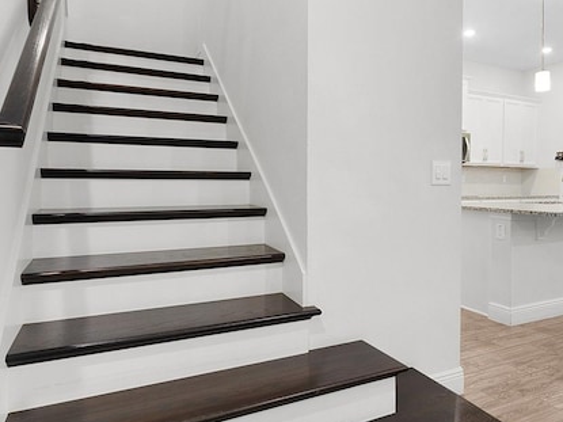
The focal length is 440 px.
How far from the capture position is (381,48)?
1.99 meters

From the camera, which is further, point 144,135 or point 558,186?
point 558,186

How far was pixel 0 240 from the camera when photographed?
1.40 meters

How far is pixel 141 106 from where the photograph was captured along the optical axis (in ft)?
9.97

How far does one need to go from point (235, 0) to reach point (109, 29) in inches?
90.2

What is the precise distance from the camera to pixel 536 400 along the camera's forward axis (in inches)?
91.2

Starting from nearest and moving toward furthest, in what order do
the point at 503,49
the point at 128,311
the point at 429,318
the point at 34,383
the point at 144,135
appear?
the point at 34,383 < the point at 128,311 < the point at 429,318 < the point at 144,135 < the point at 503,49

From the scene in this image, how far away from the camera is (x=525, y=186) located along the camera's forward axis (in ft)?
24.0

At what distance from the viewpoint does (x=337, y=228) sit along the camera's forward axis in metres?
1.95

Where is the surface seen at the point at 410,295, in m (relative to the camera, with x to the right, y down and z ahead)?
(0.63, 0.41, 2.12)

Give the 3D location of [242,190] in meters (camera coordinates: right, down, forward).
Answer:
(-0.22, -0.12, 2.54)

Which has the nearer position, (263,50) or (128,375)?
(128,375)

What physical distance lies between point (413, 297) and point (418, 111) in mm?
898

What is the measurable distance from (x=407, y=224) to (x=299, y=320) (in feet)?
2.35

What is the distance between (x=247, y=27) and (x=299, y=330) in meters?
1.85

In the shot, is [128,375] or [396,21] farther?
[396,21]

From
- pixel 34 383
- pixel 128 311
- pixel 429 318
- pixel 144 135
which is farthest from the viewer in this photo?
pixel 144 135

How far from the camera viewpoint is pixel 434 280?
85.8 inches

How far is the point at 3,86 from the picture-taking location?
1.39 metres

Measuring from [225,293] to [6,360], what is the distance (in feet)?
2.66

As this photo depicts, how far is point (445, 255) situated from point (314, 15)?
4.29 feet

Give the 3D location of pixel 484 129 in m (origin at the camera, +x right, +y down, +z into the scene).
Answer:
(3.11, -1.24, 6.57)

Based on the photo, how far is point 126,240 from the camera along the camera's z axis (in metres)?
2.03
